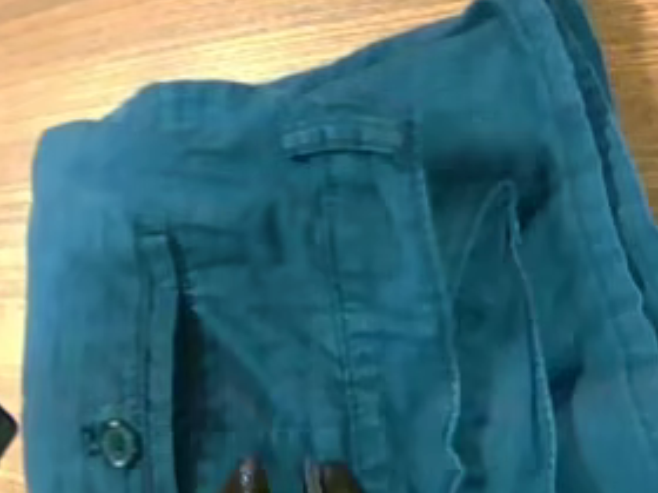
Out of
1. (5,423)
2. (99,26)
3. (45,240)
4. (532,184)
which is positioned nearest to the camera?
(5,423)

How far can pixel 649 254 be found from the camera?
23.7 cm

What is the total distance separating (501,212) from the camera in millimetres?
250

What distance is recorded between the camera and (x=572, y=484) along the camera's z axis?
0.24 metres

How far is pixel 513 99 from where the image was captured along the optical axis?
249mm

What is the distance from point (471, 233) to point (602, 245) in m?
0.04

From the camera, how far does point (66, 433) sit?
0.26 m

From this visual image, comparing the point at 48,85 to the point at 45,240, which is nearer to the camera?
the point at 45,240

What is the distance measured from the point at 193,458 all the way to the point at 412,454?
0.07m

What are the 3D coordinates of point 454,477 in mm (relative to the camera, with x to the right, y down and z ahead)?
(39, 72, 241)

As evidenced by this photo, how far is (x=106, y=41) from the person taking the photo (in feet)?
1.39

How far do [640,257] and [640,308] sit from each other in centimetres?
1.7

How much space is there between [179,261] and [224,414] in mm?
53

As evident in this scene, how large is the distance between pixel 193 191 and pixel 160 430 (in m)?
0.08

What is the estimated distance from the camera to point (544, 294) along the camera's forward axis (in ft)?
0.80

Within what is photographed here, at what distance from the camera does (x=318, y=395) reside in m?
0.26

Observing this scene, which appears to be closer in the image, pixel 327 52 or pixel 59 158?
pixel 59 158

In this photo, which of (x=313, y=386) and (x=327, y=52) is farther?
(x=327, y=52)

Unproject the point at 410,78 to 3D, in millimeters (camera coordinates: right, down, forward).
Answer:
(27, -58, 260)

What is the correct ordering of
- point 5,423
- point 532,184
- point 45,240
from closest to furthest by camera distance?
1. point 5,423
2. point 532,184
3. point 45,240

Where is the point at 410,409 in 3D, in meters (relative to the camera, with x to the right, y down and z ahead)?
(0.026, 0.052, 0.249)

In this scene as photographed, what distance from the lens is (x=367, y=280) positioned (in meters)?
0.25

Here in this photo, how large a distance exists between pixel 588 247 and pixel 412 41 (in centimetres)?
9.8
